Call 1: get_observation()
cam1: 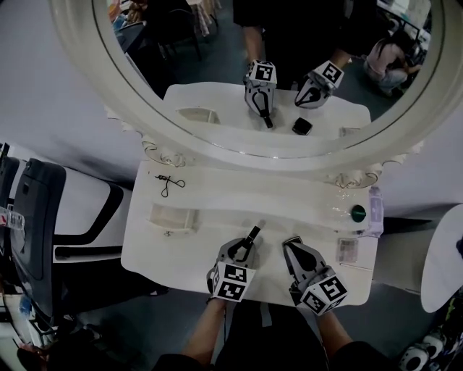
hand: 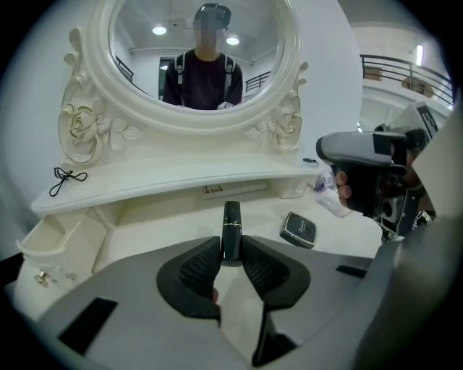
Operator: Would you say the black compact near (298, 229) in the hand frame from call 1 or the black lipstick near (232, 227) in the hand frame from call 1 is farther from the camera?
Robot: The black compact.
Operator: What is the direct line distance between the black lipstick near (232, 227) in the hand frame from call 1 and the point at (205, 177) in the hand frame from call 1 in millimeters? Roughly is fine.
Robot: 82 mm.
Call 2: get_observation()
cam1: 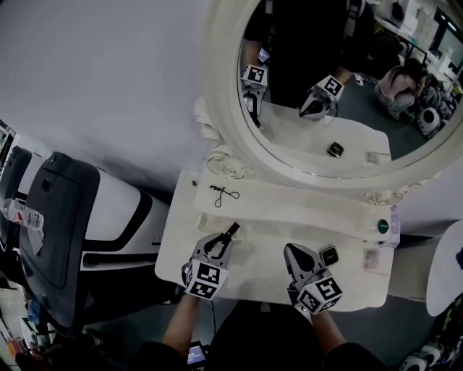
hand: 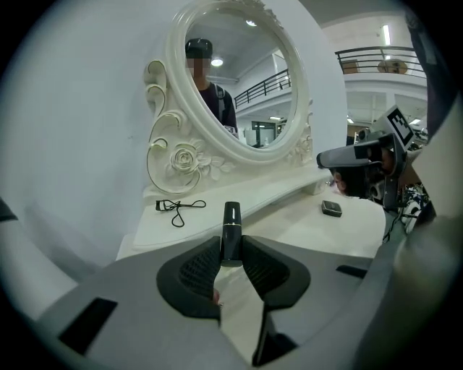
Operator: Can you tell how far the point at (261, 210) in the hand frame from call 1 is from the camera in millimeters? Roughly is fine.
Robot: 241 mm.
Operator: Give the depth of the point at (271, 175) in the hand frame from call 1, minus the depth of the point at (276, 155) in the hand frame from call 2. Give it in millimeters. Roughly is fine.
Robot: -153 mm.
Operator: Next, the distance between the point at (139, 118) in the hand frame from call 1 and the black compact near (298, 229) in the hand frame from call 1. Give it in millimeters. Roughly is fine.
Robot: 354 mm.
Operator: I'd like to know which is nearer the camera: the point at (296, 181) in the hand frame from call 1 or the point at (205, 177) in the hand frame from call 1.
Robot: The point at (205, 177) in the hand frame from call 1.
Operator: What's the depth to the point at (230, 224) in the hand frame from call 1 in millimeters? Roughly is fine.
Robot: 112 mm.
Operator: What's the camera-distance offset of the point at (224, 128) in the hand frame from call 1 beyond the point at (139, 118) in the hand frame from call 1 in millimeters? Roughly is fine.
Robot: 77 mm.
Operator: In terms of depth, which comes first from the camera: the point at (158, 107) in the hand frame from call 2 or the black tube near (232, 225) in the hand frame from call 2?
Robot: The black tube near (232, 225) in the hand frame from call 2.
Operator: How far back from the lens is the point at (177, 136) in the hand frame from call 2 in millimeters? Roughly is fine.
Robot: 215 mm.
